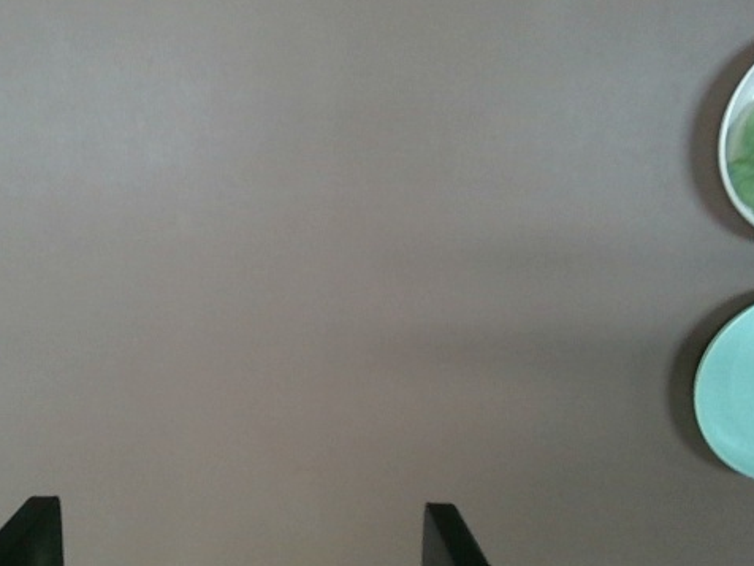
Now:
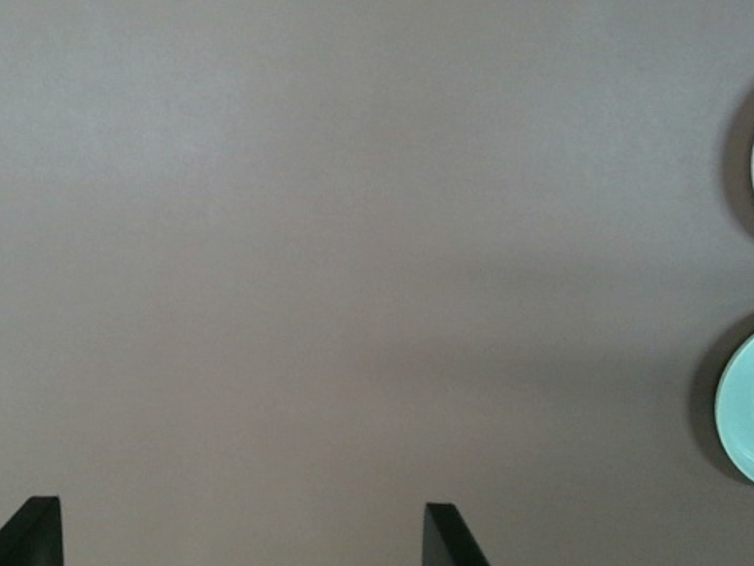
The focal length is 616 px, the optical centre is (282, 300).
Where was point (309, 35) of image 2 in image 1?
[271, 41]
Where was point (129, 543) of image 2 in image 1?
[118, 554]
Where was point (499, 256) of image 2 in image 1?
[472, 253]
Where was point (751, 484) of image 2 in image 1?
[732, 471]
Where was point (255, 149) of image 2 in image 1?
[223, 157]
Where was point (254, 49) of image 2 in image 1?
[217, 57]
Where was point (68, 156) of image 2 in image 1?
[37, 172]
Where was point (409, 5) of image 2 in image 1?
[370, 6]
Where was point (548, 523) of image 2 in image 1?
[534, 518]
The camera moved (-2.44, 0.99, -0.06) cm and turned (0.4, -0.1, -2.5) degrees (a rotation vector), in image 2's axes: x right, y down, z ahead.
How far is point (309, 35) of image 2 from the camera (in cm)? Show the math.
Same point in image 1: (271, 41)
Lens distortion: small
Corrected for the turn = (271, 41) rotated by (-0.4, 0.1, 2.5) degrees = (283, 46)
Parallax in x = 283 - 309 = -26 px
Pixels from centre = 283 - 282 = 1 px
Depth = (focal length · move right - pixels from centre · move ahead) / parallax = (616 · (-2.44) - 1 · (-0.06)) / (-26) = (-1503.04 - (-0.06)) / (-26) = -1502.98 / (-26) = 57.8 cm
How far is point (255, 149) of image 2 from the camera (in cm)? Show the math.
Same point in image 1: (223, 157)
Lens distortion: small
Corrected for the turn = (223, 157) rotated by (-0.4, 0.1, 2.5) degrees = (230, 159)
Parallax in x = 230 - 255 = -25 px
Pixels from centre = 230 - 282 = -52 px
Depth = (focal length · move right - pixels from centre · move ahead) / parallax = (616 · (-2.44) - (-52) · (-0.06)) / (-25) = (-1503.04 - 3.12) / (-25) = -1506.16 / (-25) = 60.2 cm
